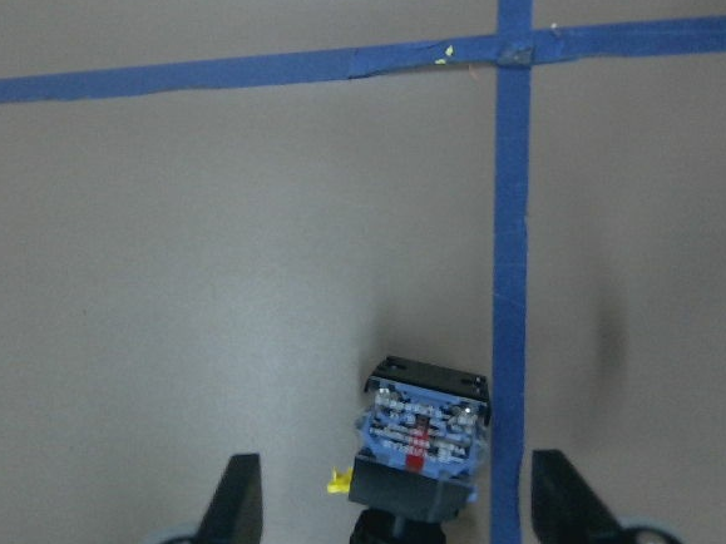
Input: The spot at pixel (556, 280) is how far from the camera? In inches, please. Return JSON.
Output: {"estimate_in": 7.0}
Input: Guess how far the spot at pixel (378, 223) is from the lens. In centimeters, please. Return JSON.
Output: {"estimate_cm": 18.7}
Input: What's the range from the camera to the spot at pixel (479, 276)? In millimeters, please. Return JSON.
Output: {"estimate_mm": 181}
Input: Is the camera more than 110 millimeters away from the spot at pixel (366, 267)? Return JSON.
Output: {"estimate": true}
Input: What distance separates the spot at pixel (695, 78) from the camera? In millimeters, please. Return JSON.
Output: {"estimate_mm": 165}
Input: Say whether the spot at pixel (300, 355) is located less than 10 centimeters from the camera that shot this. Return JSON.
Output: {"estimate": false}
